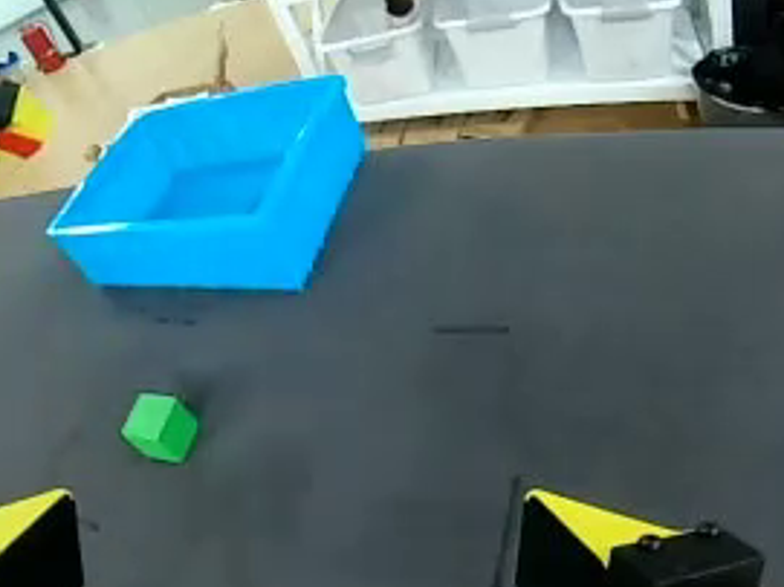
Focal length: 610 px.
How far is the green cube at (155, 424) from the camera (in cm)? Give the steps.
True size ≈ 4.6 cm
Edges: (130, 409), (195, 447)
Size in the image = √((195 - 130)² + (447 - 409)²) = 75 px
Depth = focal length × true size / size in the image = 610 × 4.6 / 75 = 37.4 cm
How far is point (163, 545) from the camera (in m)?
0.319
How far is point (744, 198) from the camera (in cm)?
31.9
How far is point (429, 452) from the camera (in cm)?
30.1
